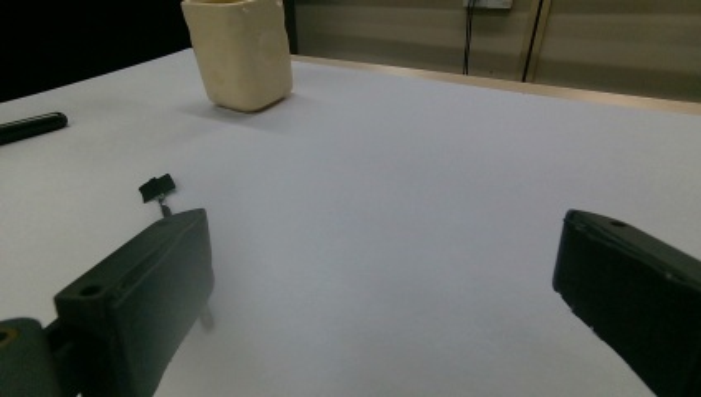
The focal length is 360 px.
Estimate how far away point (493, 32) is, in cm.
133.4
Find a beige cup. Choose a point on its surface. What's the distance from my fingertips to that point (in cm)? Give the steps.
Where the fingertips would meet: pixel (378, 219), depth ≈ 11.2 cm
Beige cup: pixel (237, 27), depth ≈ 33.8 cm
Forward = object depth - fingertip depth = 33.8 - 11.2 = 22.6 cm
Right of the fingertips ≈ -11.5 cm
Down from the fingertips ≈ -16.8 cm
Straight-line distance = √(forward² + right² + down²) = √(22.6² + (-11.5)² + (-16.8)²) = 30.4 cm
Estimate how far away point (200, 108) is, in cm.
41.5
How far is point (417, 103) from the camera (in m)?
0.391
